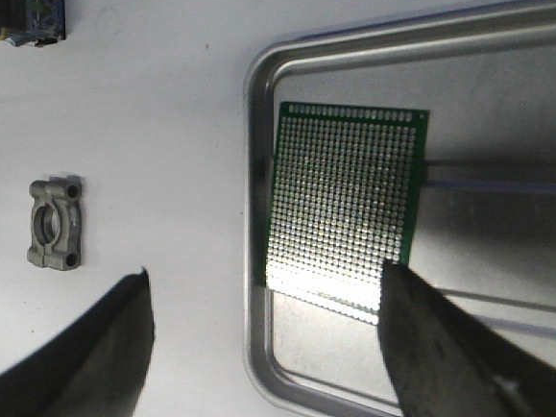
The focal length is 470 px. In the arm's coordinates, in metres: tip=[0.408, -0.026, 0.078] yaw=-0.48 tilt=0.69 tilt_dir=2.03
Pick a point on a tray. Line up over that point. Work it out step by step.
Tray: pixel (483, 66)
Spot straight below the gripper: (373, 263)
Offset right in the image ≈ 0.039 m
Offset up in the image ≈ 0.066 m
Image right, in the arm's axes = (cos(yaw), sin(yaw)) = (cos(-0.48), sin(-0.48)) = (0.887, -0.462)
Image up, in the arm's axes = (-sin(yaw), cos(yaw)) = (0.462, 0.887)
Move = offset right × image right + offset up × image up = 0.039 × (0.887, -0.462) + 0.066 × (0.462, 0.887) = (0.065, 0.041) m
Target = tip + move = (0.408, -0.026) + (0.065, 0.041) = (0.473, 0.015) m
Distance to move = √(0.065² + 0.041²) = 0.077 m
Lined up before the move (within 0.02 m)? 0.077 ≥ 0.02, so no
